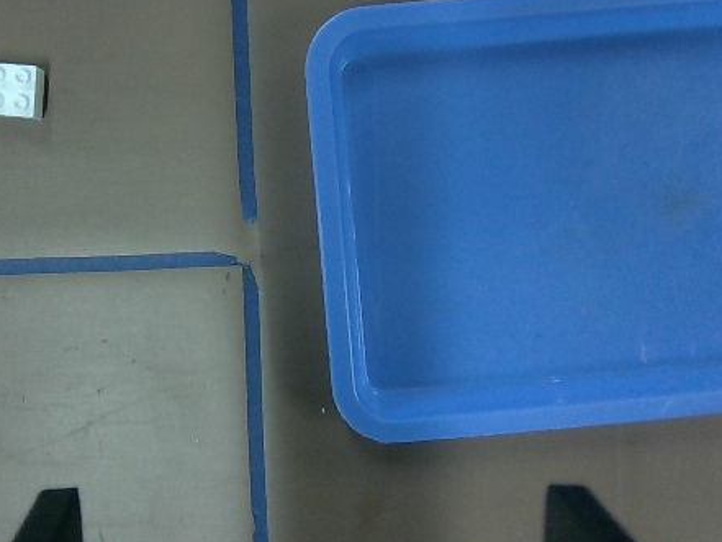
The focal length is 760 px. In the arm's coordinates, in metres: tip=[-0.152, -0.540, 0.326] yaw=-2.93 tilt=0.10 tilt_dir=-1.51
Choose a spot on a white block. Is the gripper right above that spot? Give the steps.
White block: pixel (12, 87)
Going straight down, the gripper lands at: (274, 306)
Offset right in the image ≈ -0.159 m
Offset up in the image ≈ 0.142 m
Image right, in the arm's axes = (cos(yaw), sin(yaw)) = (cos(-2.93), sin(-2.93)) = (-0.978, -0.210)
Image up, in the arm's axes = (-sin(yaw), cos(yaw)) = (0.210, -0.978)
Move = offset right × image right + offset up × image up = -0.159 × (-0.978, -0.210) + 0.142 × (0.210, -0.978) = (0.185, -0.105) m
New position = tip + move = (-0.152, -0.540) + (0.185, -0.105) = (0.033, -0.645) m
Distance to move = √(0.185² + (-0.105)²) = 0.213 m
Lined up (within 0.02 m)? 0.213 ≥ 0.02, so no
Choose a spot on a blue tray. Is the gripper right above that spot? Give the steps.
Blue tray: pixel (546, 194)
Going straight down, the gripper lands at: (274, 306)
Offset right in the image ≈ 0.176 m
Offset up in the image ≈ 0.068 m
Image right, in the arm's axes = (cos(yaw), sin(yaw)) = (cos(-2.93), sin(-2.93)) = (-0.978, -0.210)
Image up, in the arm's axes = (-sin(yaw), cos(yaw)) = (0.210, -0.978)
Move = offset right × image right + offset up × image up = 0.176 × (-0.978, -0.210) + 0.068 × (0.210, -0.978) = (-0.158, -0.103) m
New position = tip + move = (-0.152, -0.540) + (-0.158, -0.103) = (-0.310, -0.643) m
Distance to move = √((-0.158)² + (-0.103)²) = 0.189 m
Lined up (within 0.02 m)? 0.189 ≥ 0.02, so no
